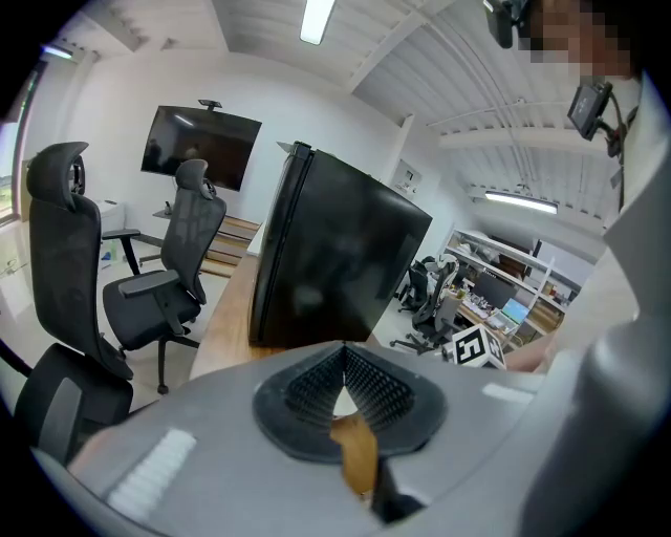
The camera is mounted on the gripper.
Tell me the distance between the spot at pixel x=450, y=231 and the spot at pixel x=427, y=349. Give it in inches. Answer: Around 98.6 inches.
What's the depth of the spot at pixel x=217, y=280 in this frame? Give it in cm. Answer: Somewhere near 153.5 centimetres.
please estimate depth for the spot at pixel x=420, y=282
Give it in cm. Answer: It's 221.4 centimetres away.
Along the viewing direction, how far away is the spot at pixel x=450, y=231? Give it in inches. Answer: Close to 113.0 inches.
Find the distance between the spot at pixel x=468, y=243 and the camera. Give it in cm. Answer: Around 297.6 centimetres.
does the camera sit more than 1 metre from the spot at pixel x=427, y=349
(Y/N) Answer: Y.
